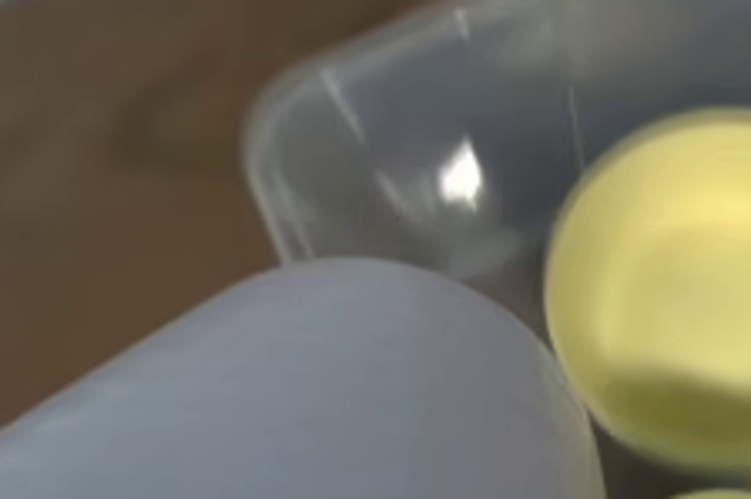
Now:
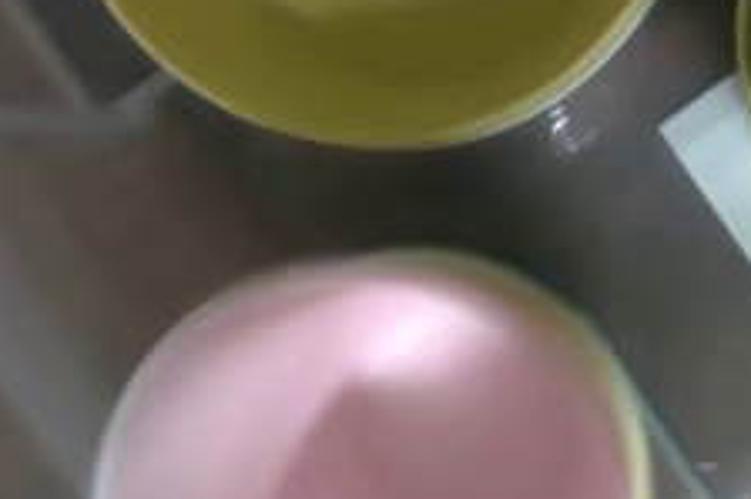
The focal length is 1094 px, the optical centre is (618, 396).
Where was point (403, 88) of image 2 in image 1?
[704, 436]
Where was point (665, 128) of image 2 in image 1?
out of view
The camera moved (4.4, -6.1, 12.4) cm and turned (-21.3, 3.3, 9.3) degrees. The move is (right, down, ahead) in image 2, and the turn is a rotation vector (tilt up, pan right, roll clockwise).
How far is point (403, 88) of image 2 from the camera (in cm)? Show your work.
Same point in image 1: (704, 436)
Lens distortion: small
With the camera's turn undone = (704, 436) rotated by (21.3, -3.3, -9.3) degrees = (615, 7)
Parallax in x = 615 - 403 = 212 px
Pixels from centre = 615 - 618 = -3 px
Depth = (focal length · move right - pixels from centre · move ahead) / parallax = (1094 · 4.4 - (-3) · 12.4) / 212 = (4813.6 - (-37.2)) / 212 = 4850.8 / 212 = 22.9 cm
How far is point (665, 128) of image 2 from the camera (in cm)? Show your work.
Same point in image 1: out of view, so can't triangulate
Depth by eye ≈ 26.2 cm
